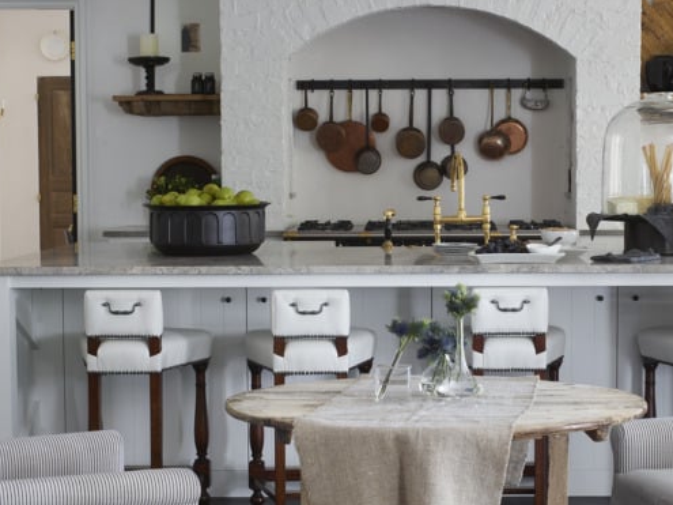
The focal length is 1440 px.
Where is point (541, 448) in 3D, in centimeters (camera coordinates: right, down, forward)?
(69, 66, 482)

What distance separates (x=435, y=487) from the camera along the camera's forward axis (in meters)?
2.94

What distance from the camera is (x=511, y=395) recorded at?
3362 millimetres

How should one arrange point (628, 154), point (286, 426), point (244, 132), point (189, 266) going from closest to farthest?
point (286, 426), point (189, 266), point (628, 154), point (244, 132)

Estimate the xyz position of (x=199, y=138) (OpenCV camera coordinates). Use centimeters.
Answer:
(-77, -64, 814)

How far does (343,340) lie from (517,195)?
3.61 meters

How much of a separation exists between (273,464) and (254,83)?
2808mm

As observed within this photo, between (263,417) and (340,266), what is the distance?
1.86 m

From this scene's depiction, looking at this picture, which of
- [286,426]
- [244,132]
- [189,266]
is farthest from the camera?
[244,132]

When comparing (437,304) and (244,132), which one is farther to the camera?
(244,132)

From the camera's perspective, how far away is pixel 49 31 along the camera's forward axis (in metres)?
10.8

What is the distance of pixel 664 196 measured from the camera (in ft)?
17.2

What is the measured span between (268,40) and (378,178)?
1120 mm

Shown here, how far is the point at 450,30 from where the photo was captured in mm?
8183

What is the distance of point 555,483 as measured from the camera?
10.3 feet

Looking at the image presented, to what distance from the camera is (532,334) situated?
483 centimetres

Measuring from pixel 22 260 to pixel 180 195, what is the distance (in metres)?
0.61

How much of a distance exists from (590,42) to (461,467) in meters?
4.98

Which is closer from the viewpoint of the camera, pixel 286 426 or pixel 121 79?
pixel 286 426

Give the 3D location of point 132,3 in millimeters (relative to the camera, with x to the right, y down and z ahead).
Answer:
(-1124, -1374, 8046)

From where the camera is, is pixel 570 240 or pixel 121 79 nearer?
pixel 570 240

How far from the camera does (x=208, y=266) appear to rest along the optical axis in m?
5.00

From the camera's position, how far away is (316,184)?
8.28 m
